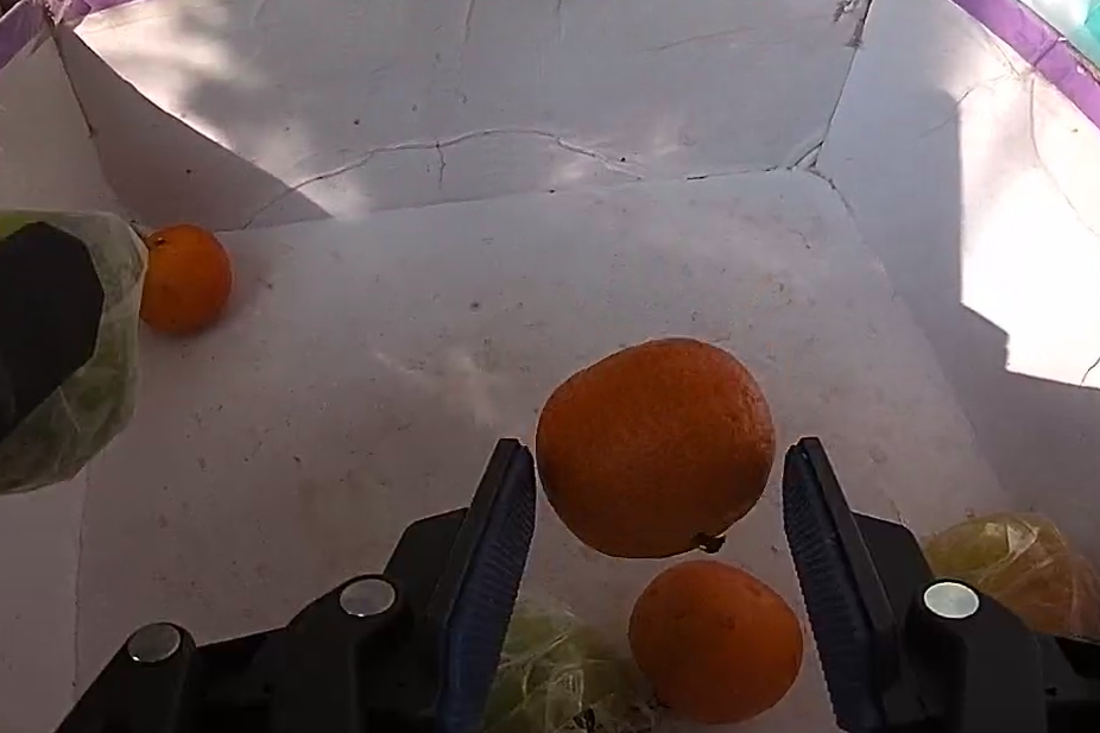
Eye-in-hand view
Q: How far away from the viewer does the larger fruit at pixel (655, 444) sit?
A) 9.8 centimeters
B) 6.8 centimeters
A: A
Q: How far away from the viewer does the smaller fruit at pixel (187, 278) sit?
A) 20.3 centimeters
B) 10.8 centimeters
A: A
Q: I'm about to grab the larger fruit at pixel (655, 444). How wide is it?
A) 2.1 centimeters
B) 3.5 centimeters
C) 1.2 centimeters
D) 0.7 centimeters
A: B
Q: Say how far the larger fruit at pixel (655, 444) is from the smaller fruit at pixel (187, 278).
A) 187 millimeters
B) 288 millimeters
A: A
